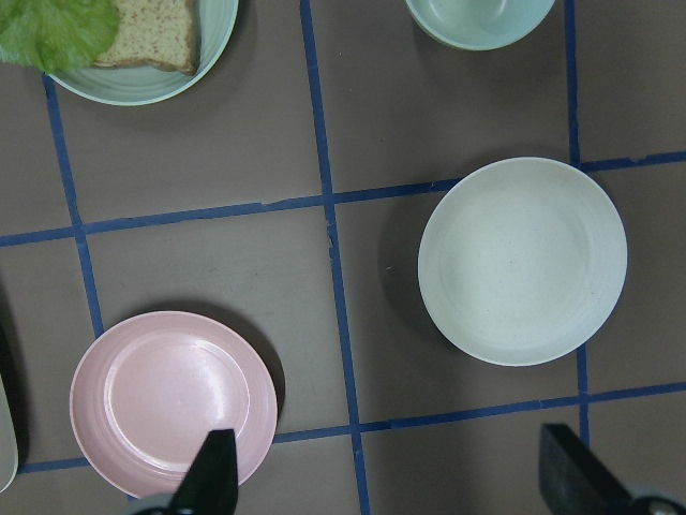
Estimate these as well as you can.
gripper goes 33 inches forward, fingertips short of the white plate at [522, 249]?
(A) Yes
(B) No
(B) No

Going by the photo, to move the pink plate at [169, 376] to where the white plate at [522, 249] is, would you go right or left?
(A) right
(B) left
(A) right

On the screen, to get to the pink plate at [169, 376], which vertical direction does the white plate at [522, 249] need to take?
(A) up
(B) down
(B) down

